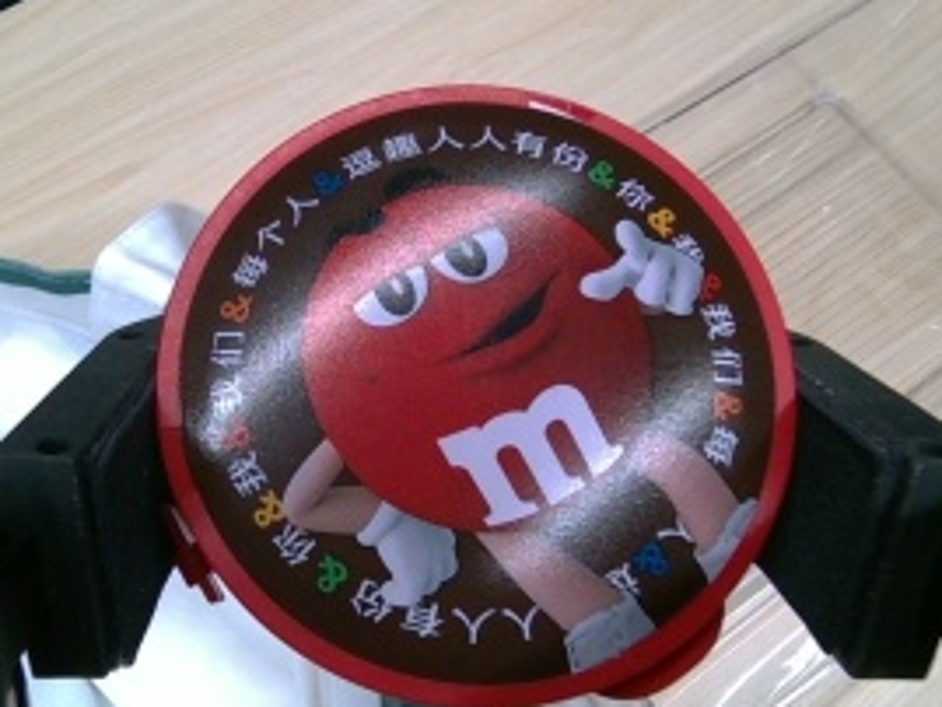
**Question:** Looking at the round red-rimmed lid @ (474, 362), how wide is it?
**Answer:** Approximately 6.9 centimeters

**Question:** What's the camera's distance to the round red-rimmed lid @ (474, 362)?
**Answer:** Approximately 8.4 centimeters

